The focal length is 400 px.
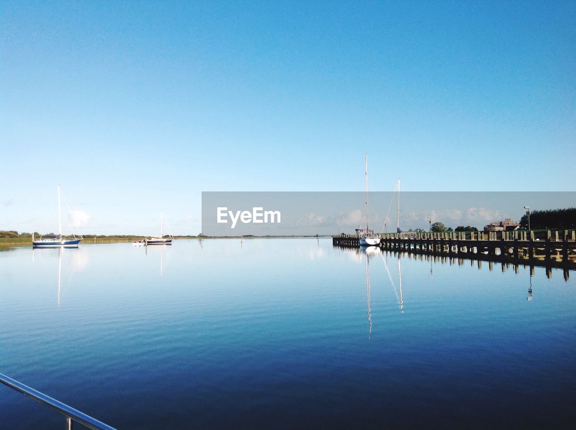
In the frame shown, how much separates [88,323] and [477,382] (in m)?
16.7

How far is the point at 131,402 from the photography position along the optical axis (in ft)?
31.6

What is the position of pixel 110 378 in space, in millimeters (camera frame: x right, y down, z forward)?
(-5094, 4682, 11312)

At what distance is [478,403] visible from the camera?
361 inches

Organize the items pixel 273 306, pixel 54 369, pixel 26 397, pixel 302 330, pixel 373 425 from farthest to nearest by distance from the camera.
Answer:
pixel 273 306 → pixel 302 330 → pixel 54 369 → pixel 26 397 → pixel 373 425

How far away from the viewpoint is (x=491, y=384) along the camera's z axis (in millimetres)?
10289

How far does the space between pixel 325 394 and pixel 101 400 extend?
5519 millimetres

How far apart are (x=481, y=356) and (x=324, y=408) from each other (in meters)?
6.37

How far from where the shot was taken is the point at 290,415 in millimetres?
8805

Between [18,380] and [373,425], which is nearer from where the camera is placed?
[373,425]

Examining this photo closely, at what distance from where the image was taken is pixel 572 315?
18.3m

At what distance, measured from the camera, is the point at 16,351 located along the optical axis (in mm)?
14273

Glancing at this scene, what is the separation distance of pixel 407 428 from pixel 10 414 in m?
8.85

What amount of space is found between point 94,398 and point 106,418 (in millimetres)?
1311

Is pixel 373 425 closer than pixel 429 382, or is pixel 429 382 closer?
pixel 373 425

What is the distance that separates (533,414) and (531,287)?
71.8 feet

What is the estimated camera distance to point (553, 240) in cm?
3988

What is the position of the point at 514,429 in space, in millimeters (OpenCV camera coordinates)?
(4564, 4328, 7977)

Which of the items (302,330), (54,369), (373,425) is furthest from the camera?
(302,330)

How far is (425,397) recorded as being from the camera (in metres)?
9.52

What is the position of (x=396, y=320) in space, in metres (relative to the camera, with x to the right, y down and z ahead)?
(5.02, 4.89, 18.25)

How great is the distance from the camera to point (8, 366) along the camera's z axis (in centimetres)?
1252

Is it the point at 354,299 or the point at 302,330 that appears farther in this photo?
the point at 354,299
